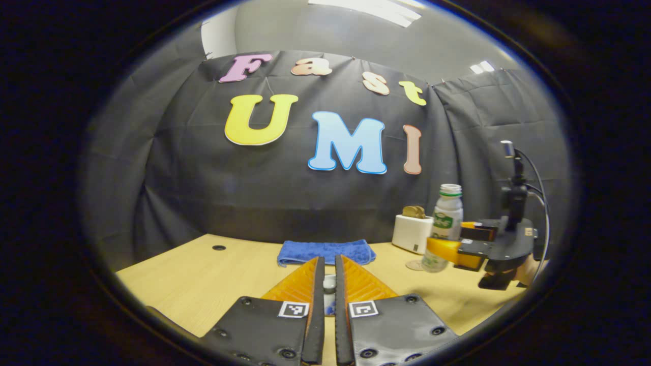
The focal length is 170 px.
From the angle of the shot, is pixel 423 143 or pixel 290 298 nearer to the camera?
pixel 290 298

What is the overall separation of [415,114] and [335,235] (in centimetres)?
95.9

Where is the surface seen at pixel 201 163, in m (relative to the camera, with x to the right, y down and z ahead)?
(-0.587, -0.120, 0.603)

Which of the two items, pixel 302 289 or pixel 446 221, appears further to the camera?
pixel 446 221

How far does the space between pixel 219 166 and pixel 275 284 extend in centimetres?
59.8

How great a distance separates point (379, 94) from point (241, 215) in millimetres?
1073

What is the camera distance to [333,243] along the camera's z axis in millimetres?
657

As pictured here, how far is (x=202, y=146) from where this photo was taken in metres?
0.602

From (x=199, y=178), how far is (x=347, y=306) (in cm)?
82.2

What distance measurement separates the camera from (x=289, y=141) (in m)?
0.688

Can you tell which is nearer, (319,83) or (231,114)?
(231,114)

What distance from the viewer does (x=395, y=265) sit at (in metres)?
0.476

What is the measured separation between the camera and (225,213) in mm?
627

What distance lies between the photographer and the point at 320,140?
71.0 centimetres

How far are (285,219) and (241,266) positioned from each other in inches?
11.99

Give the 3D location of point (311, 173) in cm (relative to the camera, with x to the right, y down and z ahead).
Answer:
(-6.1, -6.2, 69.2)

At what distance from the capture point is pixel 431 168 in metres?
0.824

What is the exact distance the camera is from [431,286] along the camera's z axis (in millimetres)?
293

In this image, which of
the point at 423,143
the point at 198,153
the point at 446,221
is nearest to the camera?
the point at 446,221

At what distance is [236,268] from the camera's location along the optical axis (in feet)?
1.278

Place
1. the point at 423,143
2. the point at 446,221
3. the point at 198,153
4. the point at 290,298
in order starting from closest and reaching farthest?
1. the point at 290,298
2. the point at 446,221
3. the point at 198,153
4. the point at 423,143

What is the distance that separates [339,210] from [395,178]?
13.33 inches

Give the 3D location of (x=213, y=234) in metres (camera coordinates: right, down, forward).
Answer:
(-0.550, 0.270, 0.628)
